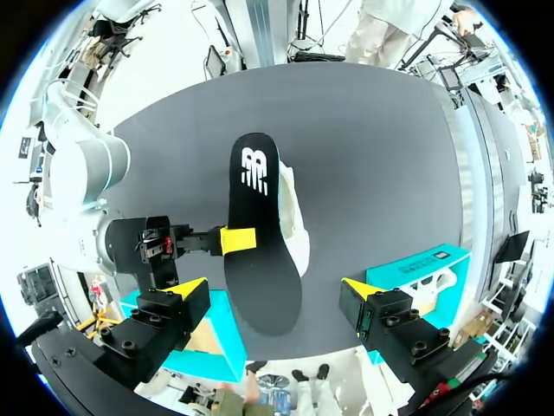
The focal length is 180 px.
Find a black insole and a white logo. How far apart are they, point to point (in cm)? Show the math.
Black insole: pixel (262, 277), depth ≈ 20.1 cm
White logo: pixel (254, 162), depth ≈ 20.5 cm
Offset in the image plane ≈ 13.3 cm
Depth offset = 20.5 - 20.1 = 0.4 cm
Straight-line distance = sqrt(offset in the image plane^2 + depth offset^2) = sqrt(13.3^2 + 0.4^2) = 13.3 cm
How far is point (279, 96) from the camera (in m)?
0.45
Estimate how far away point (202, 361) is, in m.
0.46
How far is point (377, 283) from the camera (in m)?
0.38
